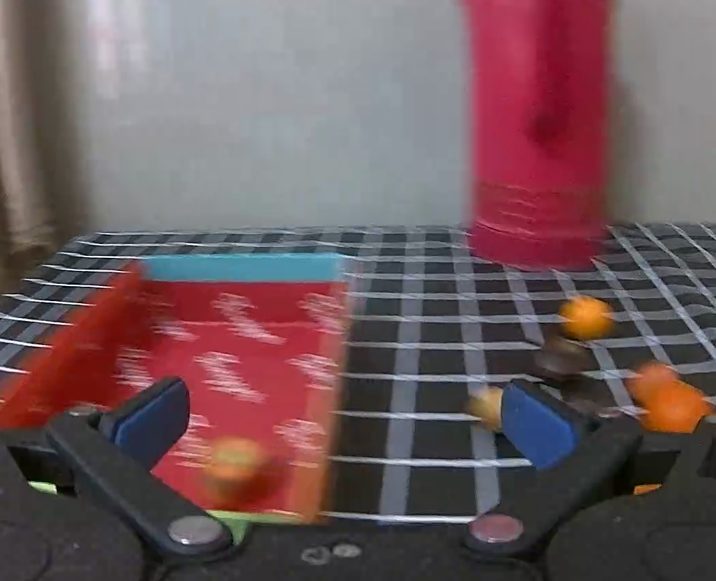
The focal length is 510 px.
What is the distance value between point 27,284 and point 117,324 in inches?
9.72

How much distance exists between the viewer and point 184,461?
0.259m

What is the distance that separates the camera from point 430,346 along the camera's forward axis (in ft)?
1.192

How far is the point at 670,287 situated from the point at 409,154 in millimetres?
324

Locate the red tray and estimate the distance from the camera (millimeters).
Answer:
[251, 346], 363 millimeters

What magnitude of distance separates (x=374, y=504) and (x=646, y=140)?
53.4 centimetres

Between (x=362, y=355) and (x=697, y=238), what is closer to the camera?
(x=362, y=355)

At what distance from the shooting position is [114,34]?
55.3cm

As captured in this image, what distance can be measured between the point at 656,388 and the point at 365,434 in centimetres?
16.8

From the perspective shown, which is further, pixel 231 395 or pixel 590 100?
pixel 590 100

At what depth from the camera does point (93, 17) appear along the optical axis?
0.545 m

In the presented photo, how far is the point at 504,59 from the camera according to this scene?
1.289 feet

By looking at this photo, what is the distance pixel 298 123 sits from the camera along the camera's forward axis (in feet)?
1.900

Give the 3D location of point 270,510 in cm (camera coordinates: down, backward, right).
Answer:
(10.6, -22.8, -4.2)

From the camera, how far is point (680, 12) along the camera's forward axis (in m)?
0.459

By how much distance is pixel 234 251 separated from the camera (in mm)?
551

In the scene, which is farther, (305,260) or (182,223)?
(182,223)

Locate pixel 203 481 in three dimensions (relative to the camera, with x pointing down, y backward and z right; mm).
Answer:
(100, -244, -79)
